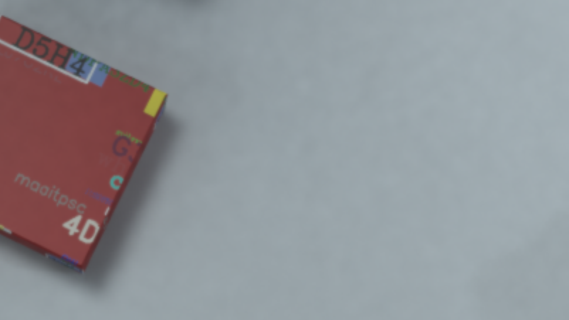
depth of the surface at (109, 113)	473 millimetres
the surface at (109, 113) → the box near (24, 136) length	32 millimetres
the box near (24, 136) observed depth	467 millimetres
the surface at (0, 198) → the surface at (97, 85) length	55 millimetres
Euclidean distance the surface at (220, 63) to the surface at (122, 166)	66 millimetres
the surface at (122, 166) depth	470 millimetres
